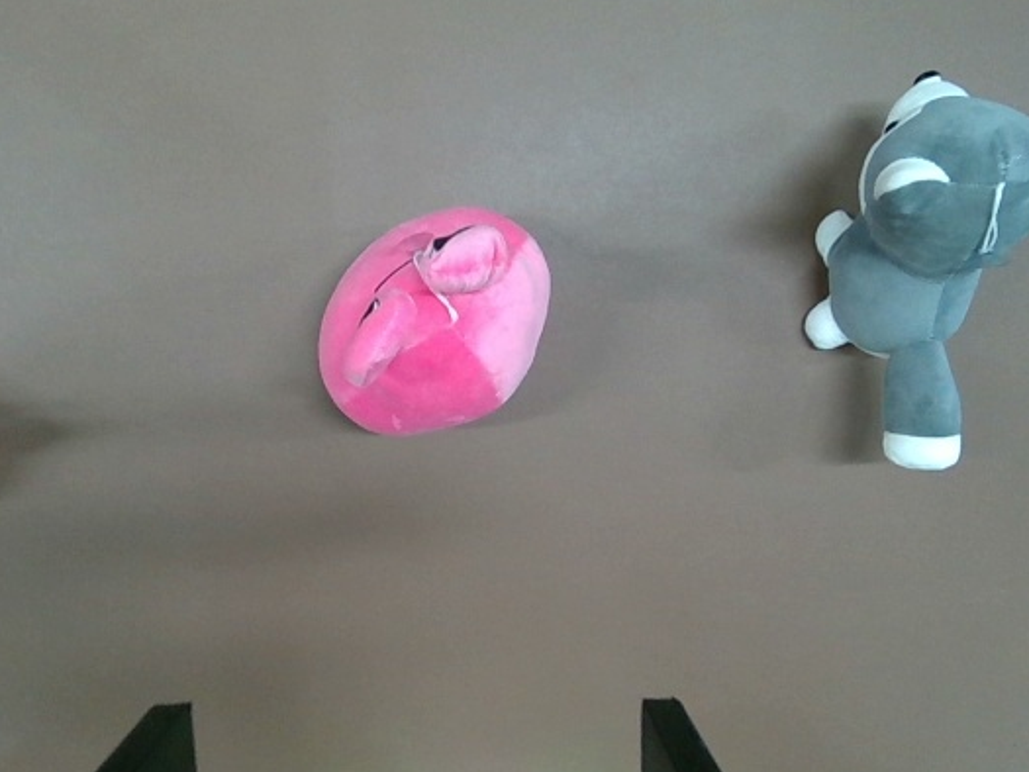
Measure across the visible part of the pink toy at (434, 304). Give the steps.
True span ≈ 15.1 cm
Endpoints: (434, 214), (434, 430)
Apparent span = 430 - 214 = 216 px
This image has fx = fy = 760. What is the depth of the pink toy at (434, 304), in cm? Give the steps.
Depth = focal length · true span / apparent span = 760 · 15.1 / 216 = 53.1 cm
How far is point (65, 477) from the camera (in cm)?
66.0
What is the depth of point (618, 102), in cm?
60.0
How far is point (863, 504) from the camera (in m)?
0.677
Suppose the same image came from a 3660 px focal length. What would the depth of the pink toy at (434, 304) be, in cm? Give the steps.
Depth = focal length · true span / apparent span = 3660 · 15.1 / 216 = 255.9 cm
